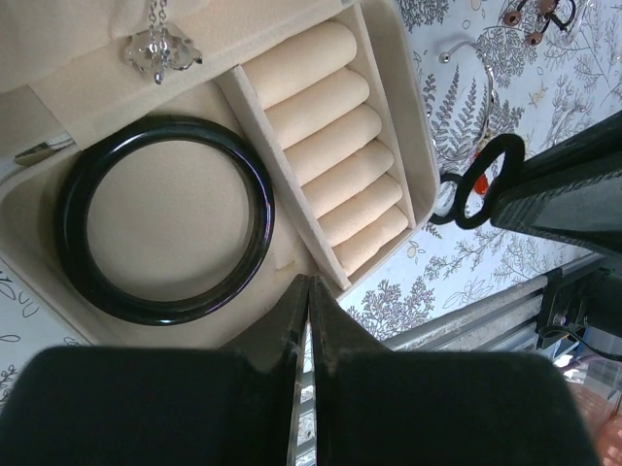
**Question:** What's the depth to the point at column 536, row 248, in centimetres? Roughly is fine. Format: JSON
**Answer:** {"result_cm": 33}

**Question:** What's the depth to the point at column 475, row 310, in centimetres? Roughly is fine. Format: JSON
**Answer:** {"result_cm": 30}

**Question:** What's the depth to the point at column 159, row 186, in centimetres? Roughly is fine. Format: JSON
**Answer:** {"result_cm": 13}

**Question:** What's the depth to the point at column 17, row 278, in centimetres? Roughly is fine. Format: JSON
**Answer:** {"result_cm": 10}

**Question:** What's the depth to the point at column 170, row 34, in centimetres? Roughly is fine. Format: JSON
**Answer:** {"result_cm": 10}

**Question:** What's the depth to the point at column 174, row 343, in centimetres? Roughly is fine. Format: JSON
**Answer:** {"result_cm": 15}

